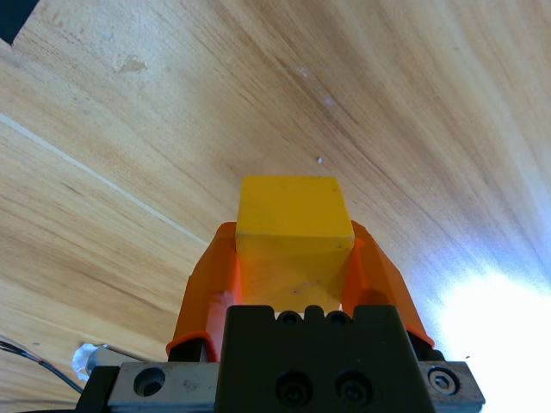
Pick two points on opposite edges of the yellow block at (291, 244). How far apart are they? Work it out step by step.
Physical size ~ 4.1 cm
Opposite edges: (237, 244), (352, 244)
Size in pixels = 352 - 237 = 115 px
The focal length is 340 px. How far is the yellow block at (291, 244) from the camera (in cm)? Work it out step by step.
Depth = focal length * physical size / size in pixels = 340 * 4.1 / 115 = 12.1 cm
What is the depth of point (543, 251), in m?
0.244
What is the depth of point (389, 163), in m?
0.179
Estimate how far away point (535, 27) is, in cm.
15.0
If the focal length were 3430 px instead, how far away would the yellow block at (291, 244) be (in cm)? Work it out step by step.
Depth = focal length * physical size / size in pixels = 3430 * 4.1 / 115 = 122.3 cm
